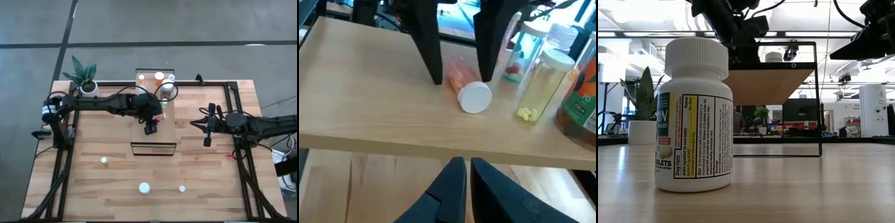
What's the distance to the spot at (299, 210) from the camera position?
270 mm.
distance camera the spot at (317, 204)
281 mm.
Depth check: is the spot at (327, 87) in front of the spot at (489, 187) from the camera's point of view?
No.
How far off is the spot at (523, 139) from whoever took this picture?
219 mm.
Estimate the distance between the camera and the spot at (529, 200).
69 mm.
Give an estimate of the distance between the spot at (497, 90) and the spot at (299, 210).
232 mm.
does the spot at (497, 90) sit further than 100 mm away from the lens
Yes.
